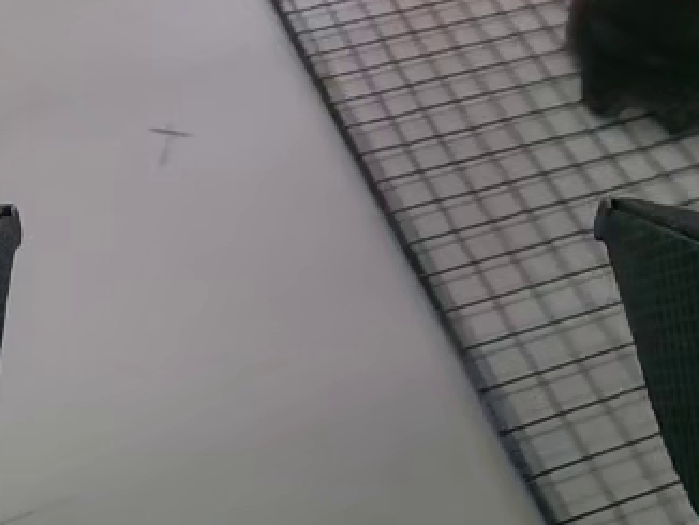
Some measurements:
1. How far away does the spot at <387, 421> sit from the point where this was shot (cm)?
22.9
2. Along the viewing direction, how far away is the spot at <657, 388> (cm)?
9.6
3. Determine whether the spot at <264, 11> is positioned at a distance of less than 21 cm from the camera. Reply YES or NO.
NO.
4. the spot at <552, 73> further than 13 cm from cam
Reply YES or NO.
YES.
5. Please verify whether the lens is less than 62 cm from the spot at <481, 101>. Reply YES or NO.
YES.
6. Estimate the distance between the camera and the spot at <447, 185>. Give it in cm.
27.5
7. Distance between the spot at <657, 388> and the spot at <387, 421> please
Give it in cm.
13.8
8. How far does the camera sit from the spot at <449, 84> (cm)?
30.2
